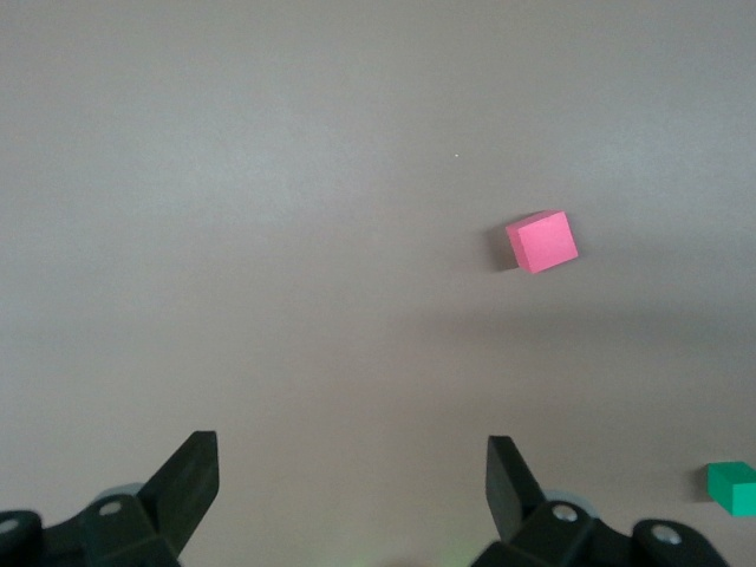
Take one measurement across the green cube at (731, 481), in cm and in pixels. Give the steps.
True span: about 7.0 cm
Endpoints: (731, 462), (731, 514)
Apparent span = 514 - 462 = 52 px
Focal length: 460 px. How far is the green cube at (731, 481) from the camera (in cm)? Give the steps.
Distance from the camera = focal length * true span / apparent span = 460 * 7.0 / 52 = 61.9 cm
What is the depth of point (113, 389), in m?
0.670
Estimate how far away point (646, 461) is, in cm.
66.1
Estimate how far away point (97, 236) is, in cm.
63.0
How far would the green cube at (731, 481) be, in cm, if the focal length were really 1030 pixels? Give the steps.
Distance from the camera = focal length * true span / apparent span = 1030 * 7.0 / 52 = 138.7 cm
